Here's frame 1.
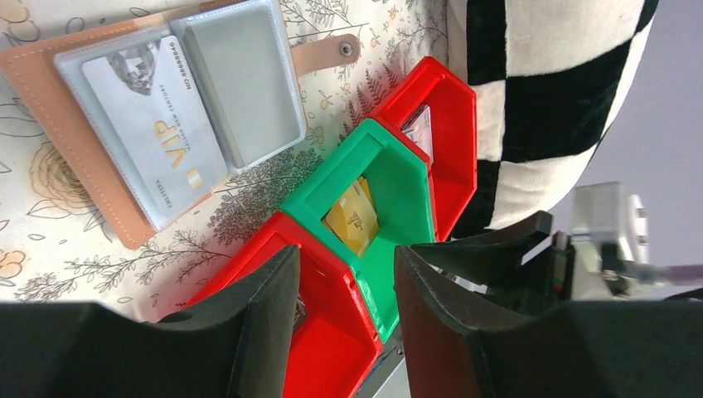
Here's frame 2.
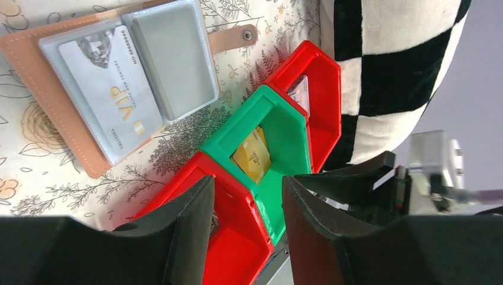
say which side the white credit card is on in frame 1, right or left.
Left
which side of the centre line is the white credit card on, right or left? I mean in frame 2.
Left
